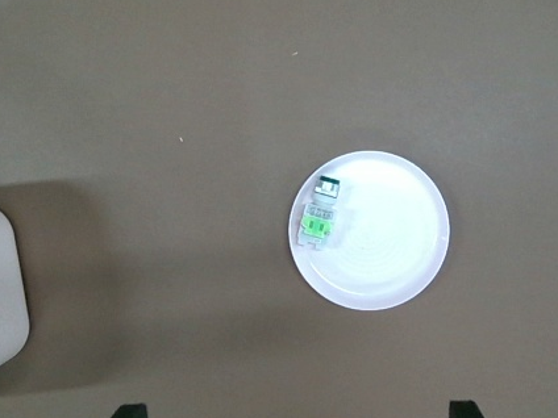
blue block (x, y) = Not in frame
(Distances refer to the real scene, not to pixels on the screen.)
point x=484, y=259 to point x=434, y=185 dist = 11 centimetres
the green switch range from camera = 57 centimetres
